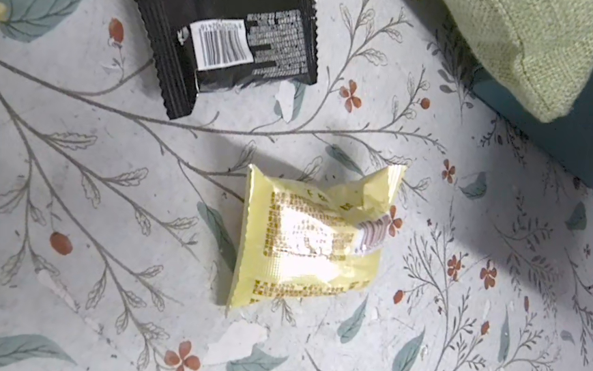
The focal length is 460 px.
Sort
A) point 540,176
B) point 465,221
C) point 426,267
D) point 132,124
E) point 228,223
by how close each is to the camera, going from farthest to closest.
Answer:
point 540,176 > point 465,221 > point 426,267 > point 228,223 > point 132,124

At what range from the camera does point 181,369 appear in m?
0.158

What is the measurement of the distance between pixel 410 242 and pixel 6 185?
0.655ft

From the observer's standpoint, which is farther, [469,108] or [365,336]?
[469,108]

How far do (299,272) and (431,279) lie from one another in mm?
121

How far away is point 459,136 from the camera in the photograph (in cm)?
29.6

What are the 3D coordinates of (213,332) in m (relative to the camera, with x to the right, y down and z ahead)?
(-0.032, 0.053, 0.169)

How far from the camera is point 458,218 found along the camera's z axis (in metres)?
0.292

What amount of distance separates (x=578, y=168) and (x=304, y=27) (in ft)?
0.832

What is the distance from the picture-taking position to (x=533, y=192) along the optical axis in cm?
35.4

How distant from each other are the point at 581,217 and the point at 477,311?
0.150m

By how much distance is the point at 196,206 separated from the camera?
168 millimetres

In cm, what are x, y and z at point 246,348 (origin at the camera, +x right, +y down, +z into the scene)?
(-2.1, 6.1, 18.0)

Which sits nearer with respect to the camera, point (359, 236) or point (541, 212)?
point (359, 236)

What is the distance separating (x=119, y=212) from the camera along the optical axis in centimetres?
14.6

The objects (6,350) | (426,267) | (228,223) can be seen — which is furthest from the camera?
(426,267)

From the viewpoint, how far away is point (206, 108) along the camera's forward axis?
0.175 metres

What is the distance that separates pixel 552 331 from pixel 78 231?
0.338 meters

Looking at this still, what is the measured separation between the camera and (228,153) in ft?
0.594

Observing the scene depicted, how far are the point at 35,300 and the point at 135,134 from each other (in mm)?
62

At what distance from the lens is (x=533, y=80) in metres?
0.234

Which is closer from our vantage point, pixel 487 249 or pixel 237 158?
pixel 237 158

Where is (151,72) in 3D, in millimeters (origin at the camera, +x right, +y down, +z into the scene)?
(-52, -38, 160)
